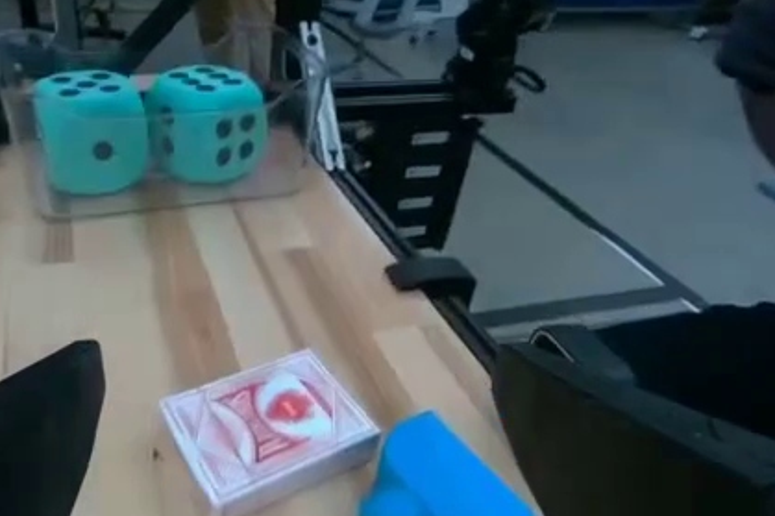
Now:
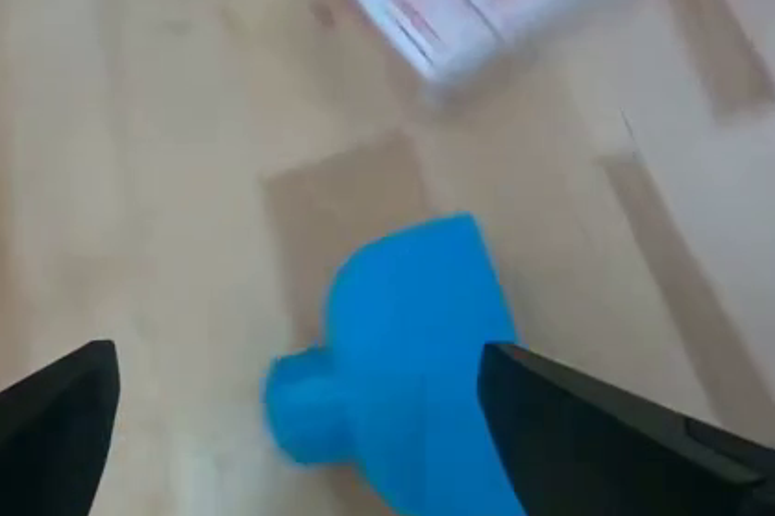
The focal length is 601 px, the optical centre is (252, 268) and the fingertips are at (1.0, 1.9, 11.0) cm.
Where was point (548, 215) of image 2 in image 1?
out of view
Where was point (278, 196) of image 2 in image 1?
out of view
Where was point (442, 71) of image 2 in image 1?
[224, 503]
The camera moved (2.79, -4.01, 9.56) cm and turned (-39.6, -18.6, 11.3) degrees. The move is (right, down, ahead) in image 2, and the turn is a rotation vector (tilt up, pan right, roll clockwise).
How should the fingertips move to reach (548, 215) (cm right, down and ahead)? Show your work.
In image 1: out of view, so can't triangulate
Depth by eye ≈ 15.6 cm
Right of the camera = (x - centre x) × depth / focal length = (548 - 252) × 15.6 / 601 = 7.7 cm
Down from the camera = (y - centre y) × depth / focal length = (215 - 268) × 15.6 / 601 = -1.4 cm
From the fingertips = (right, down, depth) - fingertips = (7.7, -1.4, 15.6) - (1.0, 1.9, 11.0) = (6.7, -3.3, 4.6) cm
Between the fingers? no
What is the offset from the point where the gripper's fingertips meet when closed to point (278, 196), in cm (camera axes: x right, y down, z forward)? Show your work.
In image 1: out of view, so can't triangulate
Depth by eye ≈ 18.0 cm
Right of the camera = (x - centre x) × depth / focal length = (278 - 252) × 18.0 / 601 = 0.8 cm
Down from the camera = (y - centre y) × depth / focal length = (196 - 268) × 18.0 / 601 = -2.2 cm
From the fingertips = (right, down, depth) - fingertips = (0.8, -2.2, 18.0) - (1.0, 1.9, 11.0) = (-0.2, -4.1, 7.0) cm
Between the fingers? no
